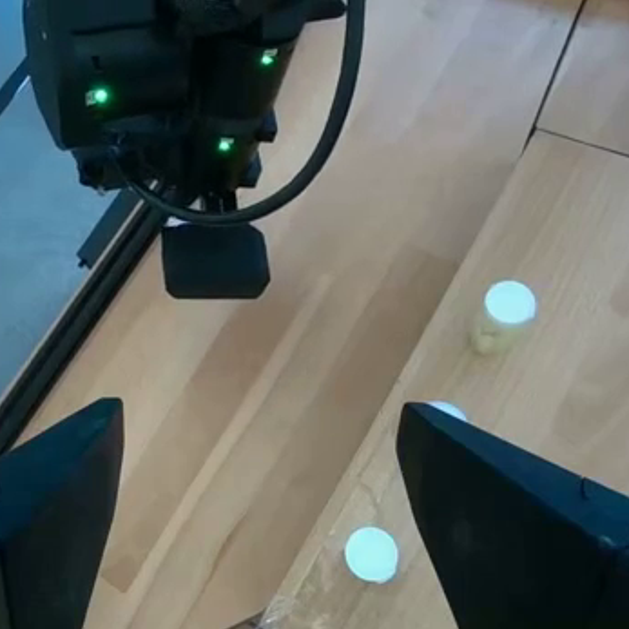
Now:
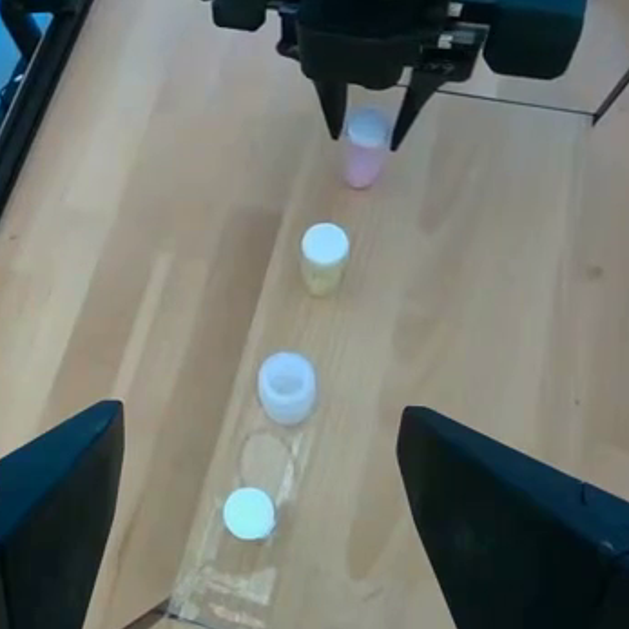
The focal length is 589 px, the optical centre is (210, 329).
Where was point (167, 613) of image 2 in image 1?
[257, 627]
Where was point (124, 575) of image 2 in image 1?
[220, 577]
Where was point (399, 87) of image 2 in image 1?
[612, 154]
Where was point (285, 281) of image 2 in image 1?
[452, 330]
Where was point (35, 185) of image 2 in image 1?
hidden
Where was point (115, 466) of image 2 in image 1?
on the gripper
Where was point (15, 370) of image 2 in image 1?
[160, 354]
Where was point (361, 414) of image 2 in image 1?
hidden
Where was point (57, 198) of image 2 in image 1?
hidden
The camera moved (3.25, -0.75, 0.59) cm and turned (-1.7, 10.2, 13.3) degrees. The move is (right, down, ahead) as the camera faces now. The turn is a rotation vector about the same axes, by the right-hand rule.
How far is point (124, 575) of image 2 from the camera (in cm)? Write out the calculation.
In image 1: (220, 577)
Lens distortion: small
Without the rotation = (220, 577) rotated by (1.7, -10.2, -13.3) degrees = (171, 561)
Parallax in x = 171 − 124 = 47 px
Pixels from centre = 171 − 210 = -39 px
Depth = (focal length × move right − pixels from centre × move ahead) / parallax = (589 × 3.25 − (-39) × 0.59) / 47 = (1914.25 − (-23.01)) / 47 = 1937.26 / 47 = 41.2 cm
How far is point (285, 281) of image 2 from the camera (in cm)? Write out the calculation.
In image 1: (452, 330)
Lens distortion: small
Without the rotation = (452, 330) rotated by (1.7, -10.2, -13.3) degrees = (330, 272)
Parallax in x = 330 − 285 = 45 px
Pixels from centre = 330 − 210 = 120 px
Depth = (focal length × move right − pixels from centre × move ahead) / parallax = (589 × 3.25 − 120 × 0.59) / 45 = (1914.25 − 70.8) / 45 = 1843.45 / 45 = 41.0 cm
